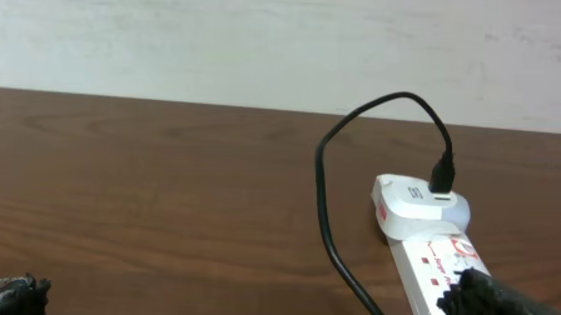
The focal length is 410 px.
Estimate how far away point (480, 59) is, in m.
0.557
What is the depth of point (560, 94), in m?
0.572
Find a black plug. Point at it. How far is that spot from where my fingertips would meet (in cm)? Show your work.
Where the fingertips would meet: at (238, 314), depth ≈ 9.5 cm
Black plug: at (441, 181), depth ≈ 33.6 cm
Forward = object depth - fingertip depth = 33.6 - 9.5 = 24.1 cm
Right of the fingertips ≈ 16.8 cm
Down from the fingertips ≈ -2.1 cm
Straight-line distance = sqrt(forward^2 + right^2 + down^2) = sqrt(24.1^2 + 16.8^2 + (-2.1)^2) = 29.5 cm
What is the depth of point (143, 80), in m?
0.600
